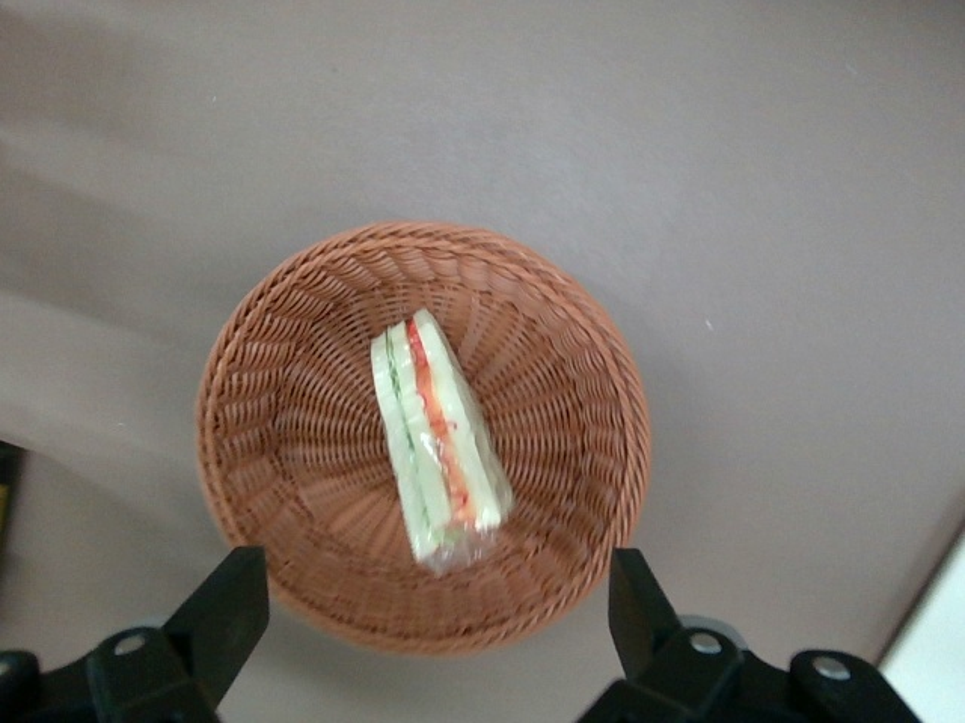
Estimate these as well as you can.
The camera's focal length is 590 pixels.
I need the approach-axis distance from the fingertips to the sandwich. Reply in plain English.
The sandwich is 0.163 m ahead.
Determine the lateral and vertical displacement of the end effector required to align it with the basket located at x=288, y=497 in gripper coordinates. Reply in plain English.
You'd move 0.131 m left and 0.085 m down.
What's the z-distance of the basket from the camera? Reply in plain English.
0.427 m.
